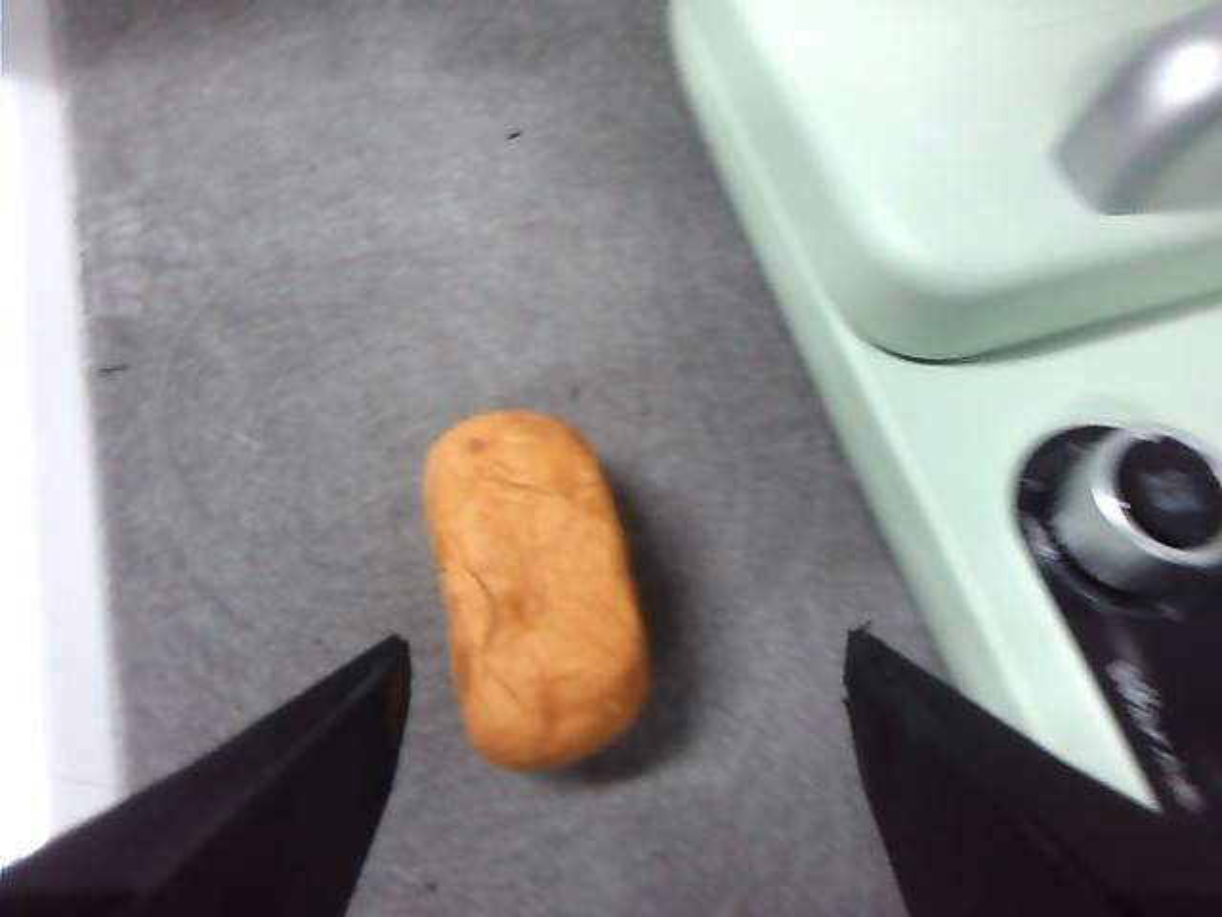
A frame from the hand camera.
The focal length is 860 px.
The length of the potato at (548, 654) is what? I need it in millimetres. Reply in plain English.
In real life, the potato at (548, 654) is about 90 millimetres long.
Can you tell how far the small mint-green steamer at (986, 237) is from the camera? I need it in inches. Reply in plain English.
In camera coordinates, the small mint-green steamer at (986, 237) has a depth of 7.8 inches.
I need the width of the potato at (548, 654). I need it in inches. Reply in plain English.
The real width of the potato at (548, 654) is roughly 1.7 inches.
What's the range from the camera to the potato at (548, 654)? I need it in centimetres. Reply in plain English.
From the viewpoint of this photo, the potato at (548, 654) is 19.7 centimetres away.
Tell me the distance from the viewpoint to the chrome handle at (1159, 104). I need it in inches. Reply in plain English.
Looking through the camera, the chrome handle at (1159, 104) is about 7.1 inches away.
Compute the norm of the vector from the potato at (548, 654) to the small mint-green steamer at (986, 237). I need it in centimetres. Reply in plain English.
The distance from the potato at (548, 654) to the small mint-green steamer at (986, 237) is 13.8 centimetres.
